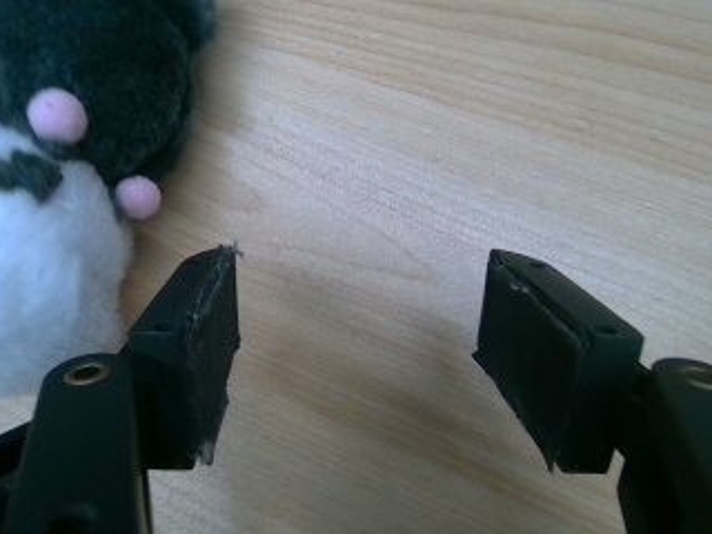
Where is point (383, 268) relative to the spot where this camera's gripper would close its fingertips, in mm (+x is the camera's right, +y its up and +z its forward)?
(7, 6, 13)

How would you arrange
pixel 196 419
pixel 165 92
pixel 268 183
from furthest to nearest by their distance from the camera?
pixel 268 183 > pixel 165 92 > pixel 196 419

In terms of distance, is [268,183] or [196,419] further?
[268,183]

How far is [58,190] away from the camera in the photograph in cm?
8.5

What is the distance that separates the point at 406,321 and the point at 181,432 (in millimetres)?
65

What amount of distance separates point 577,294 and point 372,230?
0.192 ft

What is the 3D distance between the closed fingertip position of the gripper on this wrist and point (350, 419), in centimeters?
2.9

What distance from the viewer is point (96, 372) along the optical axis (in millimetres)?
64

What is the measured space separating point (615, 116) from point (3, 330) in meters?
0.155

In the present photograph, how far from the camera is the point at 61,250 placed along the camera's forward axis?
0.082m

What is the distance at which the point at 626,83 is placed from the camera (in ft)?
0.470

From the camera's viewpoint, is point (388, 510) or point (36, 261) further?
point (388, 510)

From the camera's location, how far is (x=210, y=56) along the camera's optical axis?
0.469ft

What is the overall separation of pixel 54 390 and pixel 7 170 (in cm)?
4.5

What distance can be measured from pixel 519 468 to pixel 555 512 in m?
0.011

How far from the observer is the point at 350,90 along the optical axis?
14.1cm

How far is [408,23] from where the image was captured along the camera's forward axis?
14.8cm

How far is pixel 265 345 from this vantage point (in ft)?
0.389

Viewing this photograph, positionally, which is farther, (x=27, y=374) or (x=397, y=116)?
(x=397, y=116)

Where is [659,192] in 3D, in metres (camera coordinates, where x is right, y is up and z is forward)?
(0.080, 0.020, 0.133)

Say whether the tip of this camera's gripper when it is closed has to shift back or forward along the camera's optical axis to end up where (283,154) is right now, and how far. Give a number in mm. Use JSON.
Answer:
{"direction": "forward", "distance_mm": 21}

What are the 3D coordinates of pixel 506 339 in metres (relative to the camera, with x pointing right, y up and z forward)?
(0.027, -0.013, 0.090)

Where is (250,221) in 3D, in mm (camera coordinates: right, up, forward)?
(-29, 12, 128)

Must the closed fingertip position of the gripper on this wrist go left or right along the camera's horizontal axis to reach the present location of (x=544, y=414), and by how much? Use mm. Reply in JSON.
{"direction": "right", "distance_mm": 30}

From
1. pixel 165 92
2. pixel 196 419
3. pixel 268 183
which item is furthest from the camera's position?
pixel 268 183

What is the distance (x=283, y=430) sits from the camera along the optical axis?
11.3cm

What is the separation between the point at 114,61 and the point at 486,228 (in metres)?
0.096
